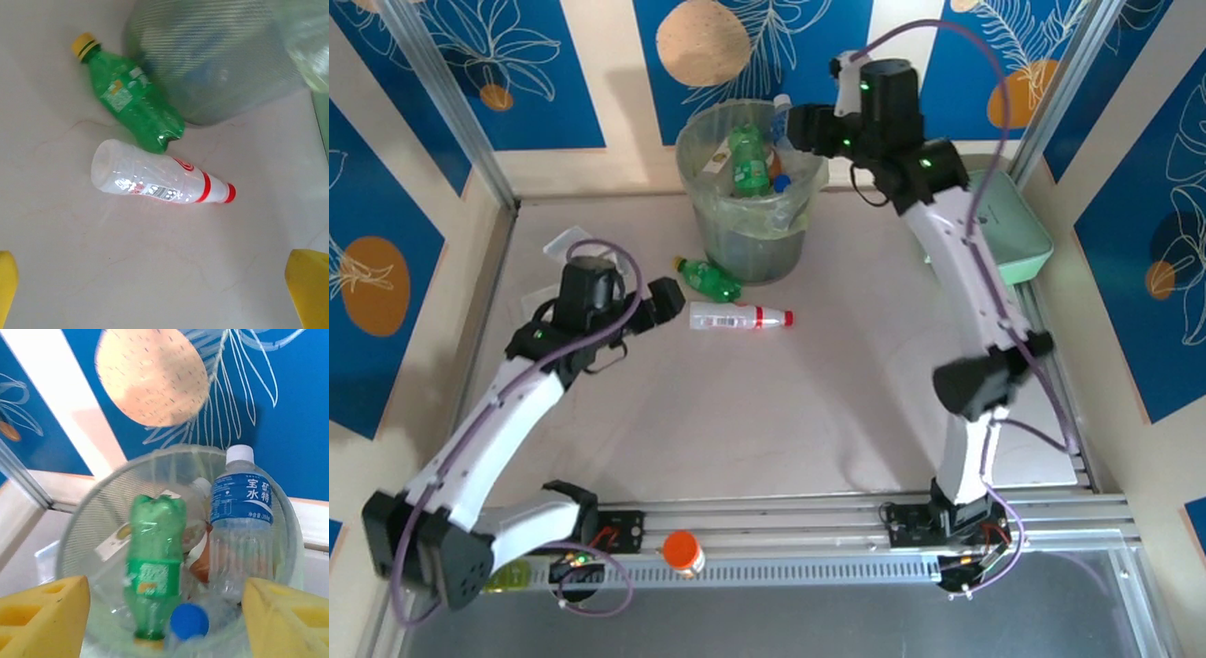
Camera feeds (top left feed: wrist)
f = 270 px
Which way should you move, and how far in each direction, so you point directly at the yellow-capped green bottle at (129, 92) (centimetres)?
left by 2.2 cm, then up by 1.5 cm
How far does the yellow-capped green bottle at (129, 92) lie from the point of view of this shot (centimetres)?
29.5 cm
